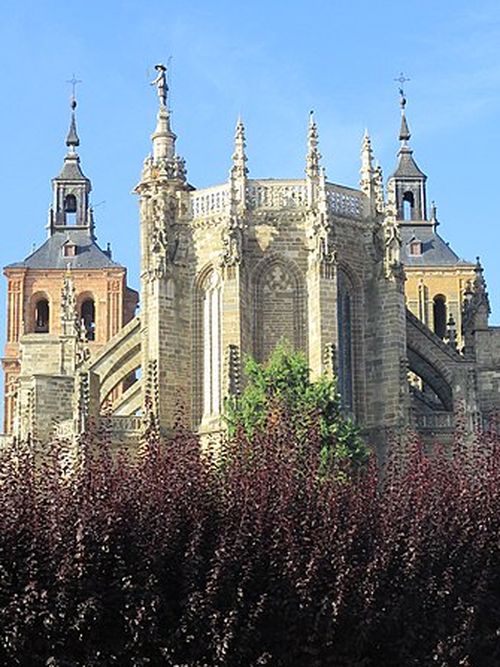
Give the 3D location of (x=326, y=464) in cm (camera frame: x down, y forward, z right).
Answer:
(366, 4410, 212)

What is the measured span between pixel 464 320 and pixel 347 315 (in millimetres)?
13202

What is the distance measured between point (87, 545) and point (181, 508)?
2.58 metres

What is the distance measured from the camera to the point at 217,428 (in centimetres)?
5685

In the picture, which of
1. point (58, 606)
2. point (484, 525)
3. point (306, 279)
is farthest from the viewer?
point (306, 279)

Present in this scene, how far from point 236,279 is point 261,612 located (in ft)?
97.3

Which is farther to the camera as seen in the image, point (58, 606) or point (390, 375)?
point (390, 375)

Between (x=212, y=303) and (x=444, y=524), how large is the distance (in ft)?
92.0

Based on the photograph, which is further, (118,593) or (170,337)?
(170,337)

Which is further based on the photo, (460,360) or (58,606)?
(460,360)

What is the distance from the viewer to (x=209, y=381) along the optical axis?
58.4 meters

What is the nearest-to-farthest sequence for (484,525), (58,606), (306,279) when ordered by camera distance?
(58,606) < (484,525) < (306,279)

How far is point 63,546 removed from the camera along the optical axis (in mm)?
28019

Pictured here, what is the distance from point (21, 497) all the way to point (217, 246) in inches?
1184

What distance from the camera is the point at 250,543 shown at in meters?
29.4

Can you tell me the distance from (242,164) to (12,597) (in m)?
33.8

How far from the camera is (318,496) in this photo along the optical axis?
31.8 meters

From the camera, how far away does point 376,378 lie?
59.1 metres

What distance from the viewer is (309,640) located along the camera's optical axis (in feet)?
92.5

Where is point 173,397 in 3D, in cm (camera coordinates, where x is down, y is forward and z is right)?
(236, 5818, -279)

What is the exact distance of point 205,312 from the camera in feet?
193

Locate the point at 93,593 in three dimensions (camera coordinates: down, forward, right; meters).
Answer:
(4.50, 27.47, -2.72)

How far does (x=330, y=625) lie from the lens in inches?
1117
